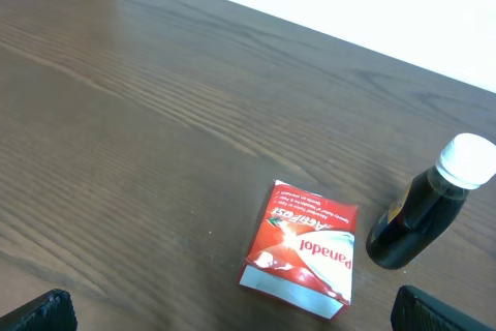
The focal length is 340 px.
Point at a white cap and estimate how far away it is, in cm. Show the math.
Pixel: (469, 161)
Edges: (448, 182), (489, 141)
Size in the image = √((489 − 448)² + (182 − 141)²) = 58 px
Physical size ≈ 3.5 cm
Distance from the camera = focal length × physical size ÷ size in the image = 340 × 3.5 ÷ 58 = 20.5 cm
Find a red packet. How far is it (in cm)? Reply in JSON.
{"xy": [298, 263], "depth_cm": 22.0}
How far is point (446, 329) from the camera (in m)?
0.072
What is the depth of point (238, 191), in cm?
29.7
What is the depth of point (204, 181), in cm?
29.9
